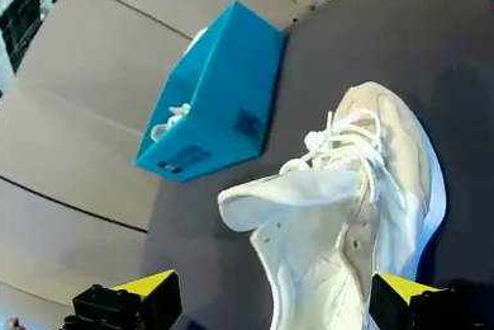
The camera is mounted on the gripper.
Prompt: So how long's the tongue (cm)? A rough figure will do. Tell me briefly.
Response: Approximately 9 centimetres.

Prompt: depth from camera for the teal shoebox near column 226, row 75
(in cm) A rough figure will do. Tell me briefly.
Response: Around 41 centimetres.

